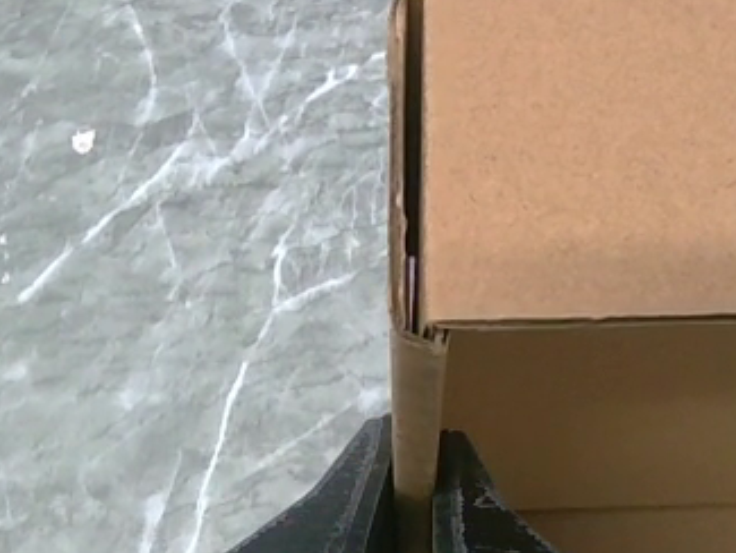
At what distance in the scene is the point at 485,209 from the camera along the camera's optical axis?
0.319ft

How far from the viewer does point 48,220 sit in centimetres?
32.0

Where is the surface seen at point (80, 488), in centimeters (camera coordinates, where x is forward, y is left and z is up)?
(26.8, 8.5, -6.3)

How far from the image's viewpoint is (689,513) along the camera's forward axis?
0.24m

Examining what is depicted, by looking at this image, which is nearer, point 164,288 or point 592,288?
point 592,288

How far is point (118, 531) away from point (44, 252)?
0.10 metres

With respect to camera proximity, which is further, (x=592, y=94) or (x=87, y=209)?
(x=87, y=209)

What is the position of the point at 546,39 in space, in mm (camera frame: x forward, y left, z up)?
(113, -23, 30)

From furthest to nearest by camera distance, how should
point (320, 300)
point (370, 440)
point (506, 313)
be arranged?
point (320, 300) → point (370, 440) → point (506, 313)

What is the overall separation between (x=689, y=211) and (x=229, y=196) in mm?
247

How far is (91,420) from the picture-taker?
280 mm

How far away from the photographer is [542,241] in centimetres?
9.4

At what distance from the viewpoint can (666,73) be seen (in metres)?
0.11

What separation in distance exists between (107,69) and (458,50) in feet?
0.90

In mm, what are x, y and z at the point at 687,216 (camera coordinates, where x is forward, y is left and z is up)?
(95, -35, 7)

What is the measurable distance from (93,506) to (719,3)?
22.2cm

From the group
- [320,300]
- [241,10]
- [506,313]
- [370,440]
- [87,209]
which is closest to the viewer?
[506,313]

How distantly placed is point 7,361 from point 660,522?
0.21 m

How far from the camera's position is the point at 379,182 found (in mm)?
330

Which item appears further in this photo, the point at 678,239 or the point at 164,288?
the point at 164,288

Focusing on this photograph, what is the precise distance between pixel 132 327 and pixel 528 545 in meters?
0.23

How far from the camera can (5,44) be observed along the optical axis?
1.201 ft

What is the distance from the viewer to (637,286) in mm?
90
